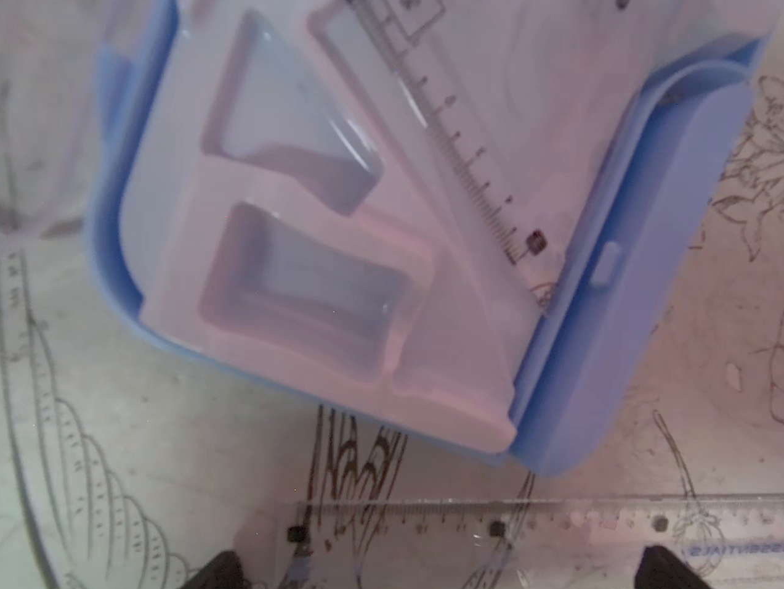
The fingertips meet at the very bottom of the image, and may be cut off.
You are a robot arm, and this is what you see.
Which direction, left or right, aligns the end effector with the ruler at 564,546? Hmm, right.
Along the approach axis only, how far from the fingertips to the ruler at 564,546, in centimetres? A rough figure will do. Estimated 2 centimetres.
